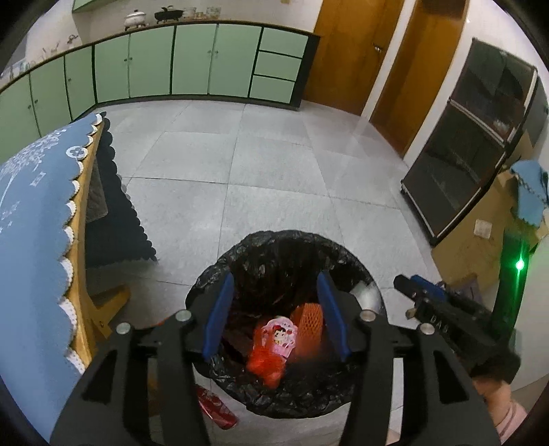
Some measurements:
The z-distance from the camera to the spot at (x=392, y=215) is 42 inches.
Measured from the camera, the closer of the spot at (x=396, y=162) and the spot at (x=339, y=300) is the spot at (x=339, y=300).
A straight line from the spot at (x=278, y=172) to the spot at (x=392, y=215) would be 27 inches long.
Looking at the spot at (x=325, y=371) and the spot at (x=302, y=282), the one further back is the spot at (x=302, y=282).
